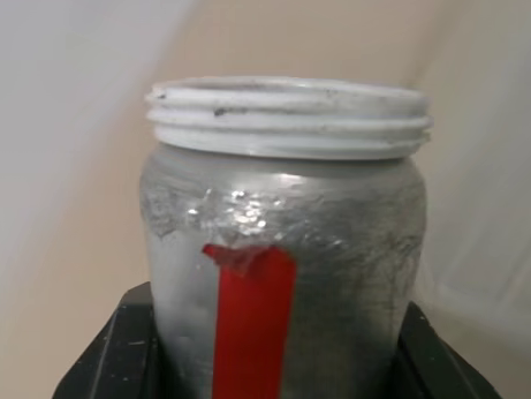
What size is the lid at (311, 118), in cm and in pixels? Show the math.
Actual size ≈ 3.8 cm
Opposite edges: (150, 111), (430, 124)
Size in the image = √((430 - 150)² + (124 - 111)²) = 280 px
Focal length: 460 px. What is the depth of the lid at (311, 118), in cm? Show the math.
Distance = focal length × actual size / size in the image = 460 × 3.8 / 280 = 6.2 cm
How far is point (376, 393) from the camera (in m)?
0.07
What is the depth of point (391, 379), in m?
0.07
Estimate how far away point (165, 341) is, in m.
0.07
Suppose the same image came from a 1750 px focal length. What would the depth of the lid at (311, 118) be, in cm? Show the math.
Distance = focal length × actual size / size in the image = 1750 × 3.8 / 280 = 23.8 cm
